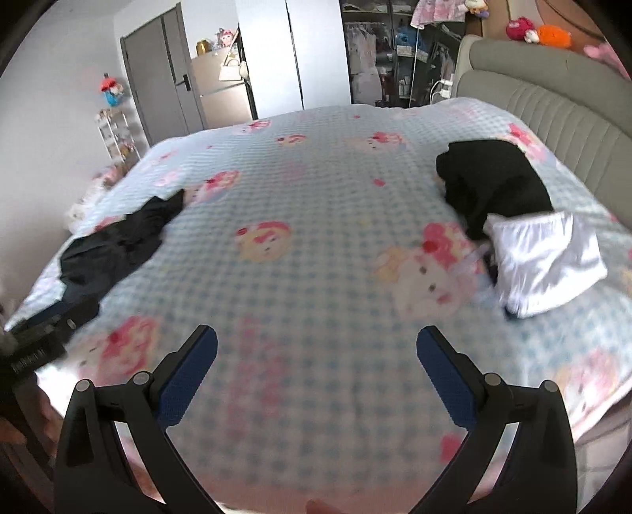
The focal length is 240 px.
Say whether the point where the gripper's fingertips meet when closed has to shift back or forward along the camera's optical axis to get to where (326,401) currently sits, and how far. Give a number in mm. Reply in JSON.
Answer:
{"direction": "forward", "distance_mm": 109}

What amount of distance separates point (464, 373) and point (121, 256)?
2.070ft

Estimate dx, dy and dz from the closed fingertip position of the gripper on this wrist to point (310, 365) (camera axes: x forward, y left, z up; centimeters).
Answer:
(14.3, 0.6, -9.3)

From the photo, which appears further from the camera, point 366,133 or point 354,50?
point 354,50

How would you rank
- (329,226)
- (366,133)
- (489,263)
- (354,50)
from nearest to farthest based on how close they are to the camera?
(489,263) → (329,226) → (366,133) → (354,50)

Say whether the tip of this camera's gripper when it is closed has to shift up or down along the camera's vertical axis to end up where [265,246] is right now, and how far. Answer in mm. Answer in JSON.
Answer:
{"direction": "up", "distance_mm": 58}

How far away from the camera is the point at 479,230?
1.207 feet

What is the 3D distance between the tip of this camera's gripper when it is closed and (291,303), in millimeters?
217

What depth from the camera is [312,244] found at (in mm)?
428

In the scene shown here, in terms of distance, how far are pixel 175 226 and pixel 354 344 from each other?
521 millimetres

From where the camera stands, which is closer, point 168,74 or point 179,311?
point 179,311

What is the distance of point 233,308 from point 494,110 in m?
1.009

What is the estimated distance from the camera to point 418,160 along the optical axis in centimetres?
62.3

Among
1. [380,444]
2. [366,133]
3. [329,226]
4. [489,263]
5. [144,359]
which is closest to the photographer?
[380,444]

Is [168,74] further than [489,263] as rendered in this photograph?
Yes

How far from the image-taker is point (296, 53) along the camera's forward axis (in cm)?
136.5

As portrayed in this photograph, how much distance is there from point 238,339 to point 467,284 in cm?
34.5

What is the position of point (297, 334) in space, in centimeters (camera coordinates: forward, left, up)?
(30.4, 2.2, -9.9)

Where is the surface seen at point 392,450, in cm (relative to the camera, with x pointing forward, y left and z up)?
(18.3, -8.2, -20.1)

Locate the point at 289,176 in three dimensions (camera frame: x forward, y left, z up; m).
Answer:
(0.645, 0.069, 0.225)

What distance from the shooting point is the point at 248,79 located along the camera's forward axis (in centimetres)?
155.4

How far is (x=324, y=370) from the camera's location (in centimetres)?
26.5

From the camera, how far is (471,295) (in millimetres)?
302

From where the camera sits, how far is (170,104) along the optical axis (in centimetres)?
201.4

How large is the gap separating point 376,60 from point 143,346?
7.144 feet

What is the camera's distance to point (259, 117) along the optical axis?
1796 millimetres

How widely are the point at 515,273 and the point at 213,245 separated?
0.548 m
